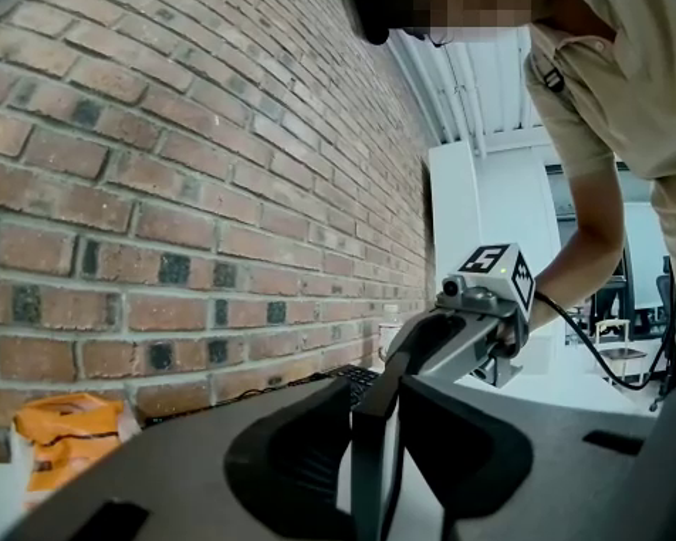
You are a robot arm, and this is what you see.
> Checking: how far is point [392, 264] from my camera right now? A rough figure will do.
82 cm
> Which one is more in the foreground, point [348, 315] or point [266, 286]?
point [266, 286]
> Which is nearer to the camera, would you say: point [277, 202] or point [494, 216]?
point [277, 202]
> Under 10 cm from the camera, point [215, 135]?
no
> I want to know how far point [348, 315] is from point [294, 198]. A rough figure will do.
33 cm
